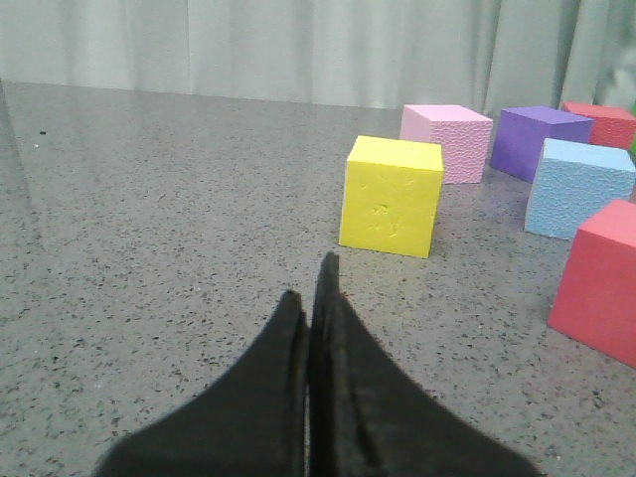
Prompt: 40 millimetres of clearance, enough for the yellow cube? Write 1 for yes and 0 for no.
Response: 0

